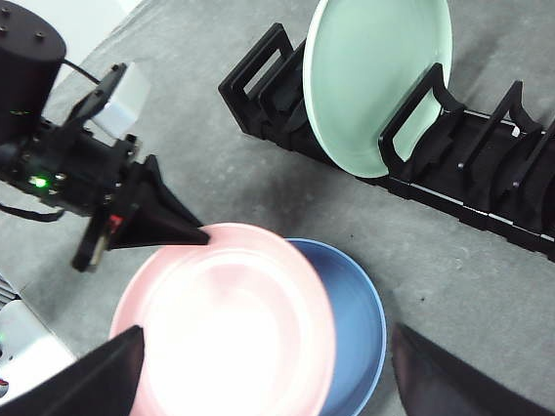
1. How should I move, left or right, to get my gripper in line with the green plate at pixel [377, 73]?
Right!
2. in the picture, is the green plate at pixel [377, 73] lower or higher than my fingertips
In the picture, the green plate at pixel [377, 73] appears higher than the fingertips.
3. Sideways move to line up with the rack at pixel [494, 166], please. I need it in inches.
Roughly 8.3 in to the right for the rack at pixel [494, 166].
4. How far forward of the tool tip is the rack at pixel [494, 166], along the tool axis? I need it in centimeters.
Around 30.2 cm to go.
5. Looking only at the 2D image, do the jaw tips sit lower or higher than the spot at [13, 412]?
In the 2D image, the jaw tips appear higher than the spot at [13, 412].
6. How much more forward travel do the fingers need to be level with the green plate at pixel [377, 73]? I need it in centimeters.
35.6 cm or so.
